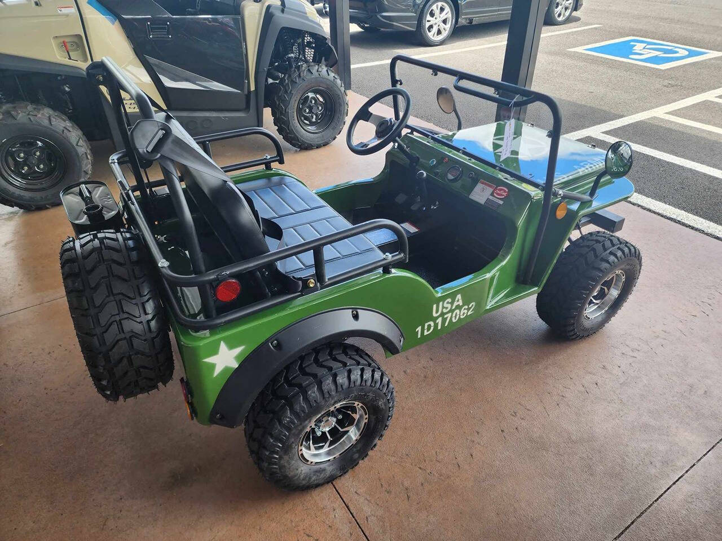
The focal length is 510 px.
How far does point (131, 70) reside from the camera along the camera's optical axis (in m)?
3.74

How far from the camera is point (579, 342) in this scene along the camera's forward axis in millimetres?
2646

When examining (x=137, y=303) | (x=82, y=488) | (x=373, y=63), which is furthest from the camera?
(x=373, y=63)

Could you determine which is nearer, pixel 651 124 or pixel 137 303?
pixel 137 303

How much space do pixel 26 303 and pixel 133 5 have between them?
7.21 ft

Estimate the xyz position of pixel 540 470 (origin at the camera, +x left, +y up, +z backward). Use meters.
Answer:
(-0.72, -0.80, -2.05)

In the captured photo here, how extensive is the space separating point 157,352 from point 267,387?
15.1 inches

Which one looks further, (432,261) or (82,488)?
(432,261)

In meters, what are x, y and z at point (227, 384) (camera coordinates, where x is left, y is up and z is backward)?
(0.43, -0.37, -1.65)

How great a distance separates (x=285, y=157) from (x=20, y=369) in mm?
2886

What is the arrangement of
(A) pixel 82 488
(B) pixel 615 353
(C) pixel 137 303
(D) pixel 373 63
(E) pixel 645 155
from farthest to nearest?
(D) pixel 373 63 > (E) pixel 645 155 > (B) pixel 615 353 > (A) pixel 82 488 > (C) pixel 137 303

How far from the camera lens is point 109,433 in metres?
2.17

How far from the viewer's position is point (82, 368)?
2473 millimetres

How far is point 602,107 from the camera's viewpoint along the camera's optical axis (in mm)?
5820

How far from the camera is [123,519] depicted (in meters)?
1.86

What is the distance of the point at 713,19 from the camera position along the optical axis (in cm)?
980

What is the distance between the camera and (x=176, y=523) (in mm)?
1858

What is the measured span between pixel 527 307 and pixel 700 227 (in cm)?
166

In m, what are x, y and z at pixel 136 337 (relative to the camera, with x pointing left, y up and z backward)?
(0.72, -0.22, -1.65)

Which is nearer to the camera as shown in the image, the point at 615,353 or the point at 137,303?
the point at 137,303

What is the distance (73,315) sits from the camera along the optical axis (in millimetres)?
1632

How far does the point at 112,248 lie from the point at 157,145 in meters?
0.56

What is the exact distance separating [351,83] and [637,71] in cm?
395
